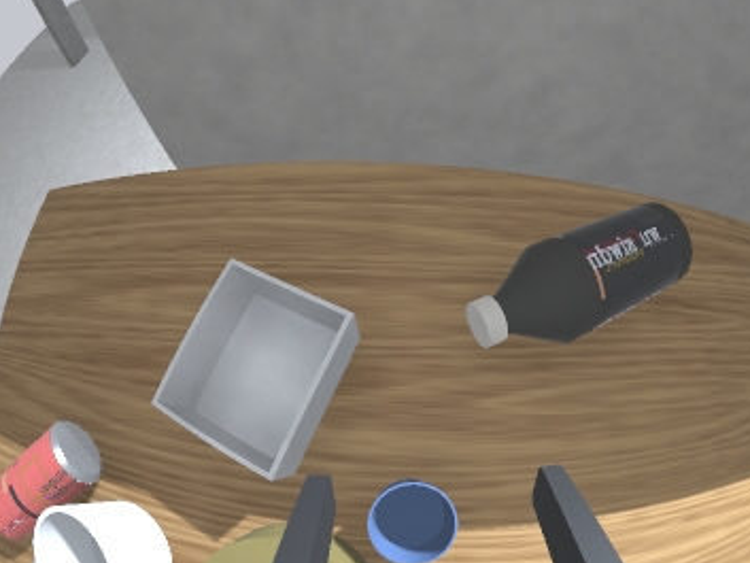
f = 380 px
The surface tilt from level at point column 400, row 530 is 1 degree.
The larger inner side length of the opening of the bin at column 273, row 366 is 9.7 cm.
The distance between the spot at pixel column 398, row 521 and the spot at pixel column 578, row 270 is 19.1 cm.
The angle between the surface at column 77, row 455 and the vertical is 1 degree.
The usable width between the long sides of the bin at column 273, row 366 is 8.2 cm.
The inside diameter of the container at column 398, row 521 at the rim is 4.7 cm.
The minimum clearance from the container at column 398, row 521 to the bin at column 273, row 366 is 5.4 cm.
